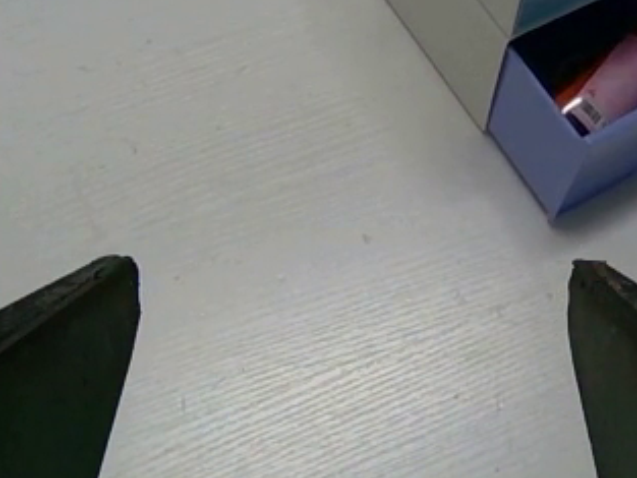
> Guess how far the surface at (112, 444) is from the lens. [mm]
I'd say 355 millimeters.
> what is distance of the surface at (145, 300) to the camera
[mm]
Somewhere near 380 millimeters.
> is the surface at (566, 452) more distant from the lens than the surface at (609, 401)
yes
> Where along the depth axis is the surface at (340, 397), counting from the camera? [mm]
It's roughly 358 millimeters from the lens.
> how far away is the surface at (145, 300) from the surface at (589, 330)
[mm]
Approximately 279 millimeters.
> What is the distance between the camera and the surface at (589, 330)? [mm]
Roughly 130 millimeters.
> Work out how far the surface at (112, 444) is from the surface at (609, 401). [mm]
Close to 277 millimeters.
